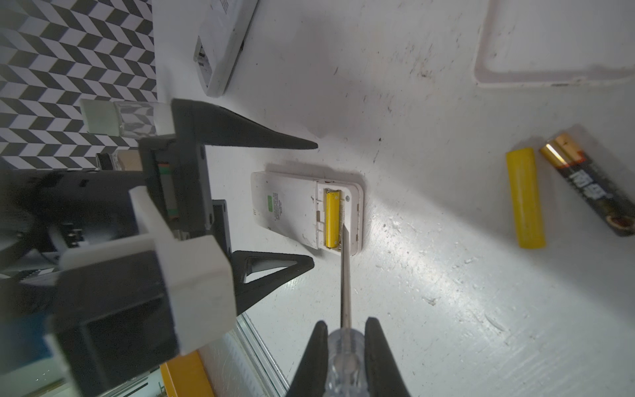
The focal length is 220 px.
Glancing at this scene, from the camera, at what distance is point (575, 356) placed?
10.2cm

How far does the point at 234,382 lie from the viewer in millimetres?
431

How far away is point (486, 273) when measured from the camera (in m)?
0.12

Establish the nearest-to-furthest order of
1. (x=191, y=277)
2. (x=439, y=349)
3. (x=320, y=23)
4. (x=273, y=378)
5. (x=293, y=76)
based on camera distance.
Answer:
(x=191, y=277) < (x=439, y=349) < (x=320, y=23) < (x=293, y=76) < (x=273, y=378)

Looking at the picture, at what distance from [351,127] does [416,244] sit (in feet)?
0.29

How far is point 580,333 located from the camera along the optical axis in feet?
0.33

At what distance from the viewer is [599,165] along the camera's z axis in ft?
0.29

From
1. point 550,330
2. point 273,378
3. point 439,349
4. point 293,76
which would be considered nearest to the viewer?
point 550,330

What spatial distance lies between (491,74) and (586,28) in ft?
0.10

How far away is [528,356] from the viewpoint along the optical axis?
114 mm

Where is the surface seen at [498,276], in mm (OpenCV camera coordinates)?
(83, 33, 117)

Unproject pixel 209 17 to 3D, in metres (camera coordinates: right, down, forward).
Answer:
(-0.145, -0.198, 0.243)

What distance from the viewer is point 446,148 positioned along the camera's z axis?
0.12 metres

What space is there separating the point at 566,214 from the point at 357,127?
0.12 m

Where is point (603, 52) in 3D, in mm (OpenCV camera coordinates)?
(99, -56, 83)

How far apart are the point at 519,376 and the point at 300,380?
0.13 meters

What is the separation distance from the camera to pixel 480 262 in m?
0.12

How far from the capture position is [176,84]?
1.265 ft

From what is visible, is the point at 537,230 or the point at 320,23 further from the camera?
the point at 320,23

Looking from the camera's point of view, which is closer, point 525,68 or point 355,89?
point 525,68

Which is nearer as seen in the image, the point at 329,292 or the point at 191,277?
the point at 191,277

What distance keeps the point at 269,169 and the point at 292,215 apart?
0.07 m

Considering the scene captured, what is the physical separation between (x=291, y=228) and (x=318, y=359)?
144 mm
